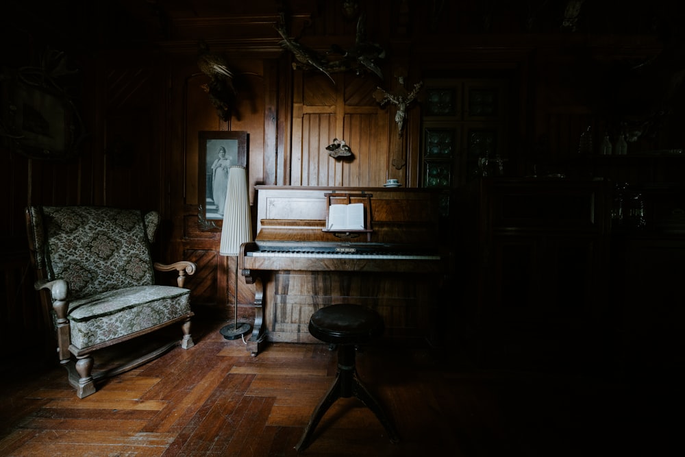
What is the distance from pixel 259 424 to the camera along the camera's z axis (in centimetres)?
161

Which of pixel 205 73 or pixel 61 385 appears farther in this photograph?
pixel 205 73

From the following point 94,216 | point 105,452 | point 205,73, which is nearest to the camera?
point 105,452

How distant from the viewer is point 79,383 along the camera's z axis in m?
1.85

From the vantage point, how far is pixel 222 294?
3.21 metres

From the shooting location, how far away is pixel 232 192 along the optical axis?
2.57 meters

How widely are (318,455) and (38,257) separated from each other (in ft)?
8.19

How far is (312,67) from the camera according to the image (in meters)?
3.05

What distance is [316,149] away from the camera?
314cm

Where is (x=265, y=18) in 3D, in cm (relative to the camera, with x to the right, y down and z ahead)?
(-85, -233, 304)

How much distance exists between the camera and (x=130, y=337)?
2.05 meters

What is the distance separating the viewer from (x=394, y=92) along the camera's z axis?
9.77 feet

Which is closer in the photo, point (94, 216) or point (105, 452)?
point (105, 452)

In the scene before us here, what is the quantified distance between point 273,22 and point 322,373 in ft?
11.8

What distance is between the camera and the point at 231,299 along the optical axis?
3.21m

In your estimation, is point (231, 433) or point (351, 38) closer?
point (231, 433)

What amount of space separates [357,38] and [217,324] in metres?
3.39

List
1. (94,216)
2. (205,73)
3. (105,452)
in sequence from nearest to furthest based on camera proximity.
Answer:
(105,452), (94,216), (205,73)

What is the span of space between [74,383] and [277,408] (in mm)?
1428

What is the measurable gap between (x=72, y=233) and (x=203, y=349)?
1463mm

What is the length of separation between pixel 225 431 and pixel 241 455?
21 cm

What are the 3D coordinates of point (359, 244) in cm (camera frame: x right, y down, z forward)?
(14, 13, 233)

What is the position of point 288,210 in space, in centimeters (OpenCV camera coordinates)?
(-52, -17, 261)
